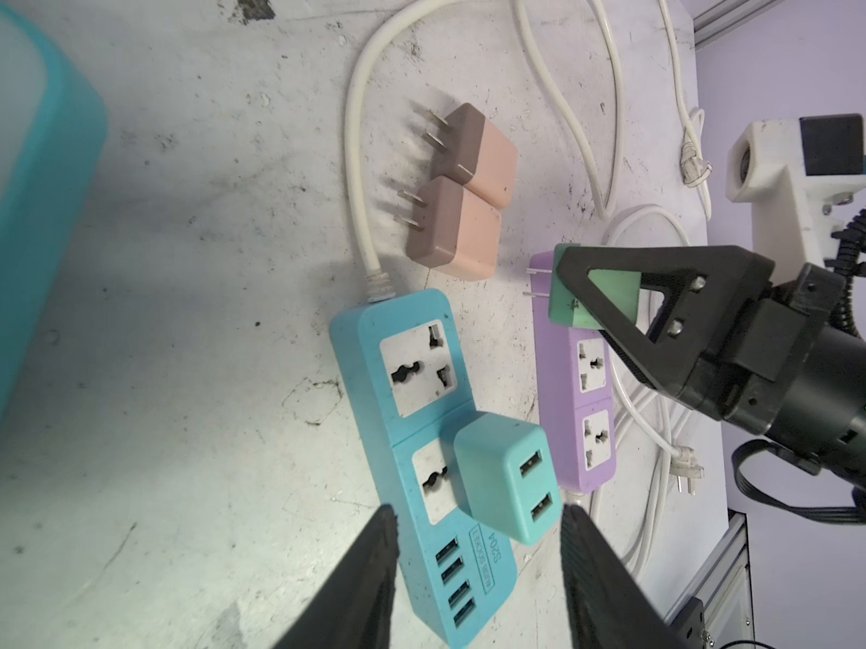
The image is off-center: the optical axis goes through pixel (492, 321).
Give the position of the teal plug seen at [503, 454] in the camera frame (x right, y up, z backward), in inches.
[0.3, -1.9, -5.5]

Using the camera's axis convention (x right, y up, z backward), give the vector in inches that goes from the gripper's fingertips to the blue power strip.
[-0.5, -2.2, -3.2]

